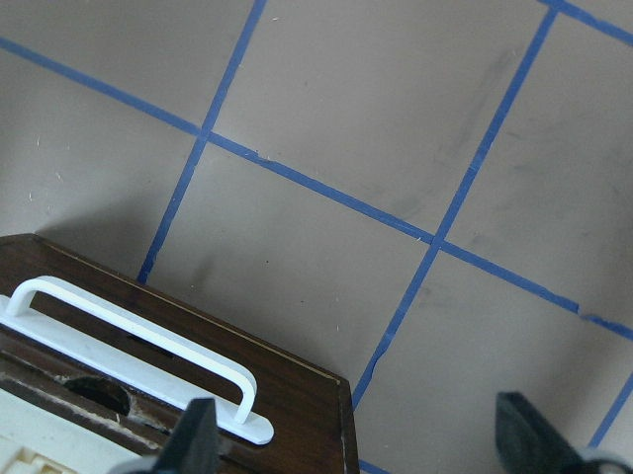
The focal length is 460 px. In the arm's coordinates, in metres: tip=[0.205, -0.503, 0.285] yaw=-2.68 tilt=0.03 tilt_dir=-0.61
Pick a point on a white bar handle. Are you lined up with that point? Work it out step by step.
White bar handle: pixel (111, 313)
Where the gripper would land: (338, 276)
Error right in the image ≈ -0.143 m
Error up in the image ≈ 0.006 m (measured in the arm's xy plane; from this camera angle, the point appears below the landing spot)
Image right, in the arm's axes = (cos(yaw), sin(yaw)) = (cos(-2.68), sin(-2.68)) = (-0.895, -0.445)
Image up, in the arm's axes = (-sin(yaw), cos(yaw)) = (0.445, -0.895)
Move = error right × image right + error up × image up = -0.143 × (-0.895, -0.445) + 0.006 × (0.445, -0.895) = (0.131, 0.058) m
Target = tip + move = (0.205, -0.503) + (0.131, 0.058) = (0.336, -0.445) m
Length of the move = √(0.131² + 0.058²) = 0.143 m
Lined up (within 0.02 m)? 0.143 ≥ 0.02, so no
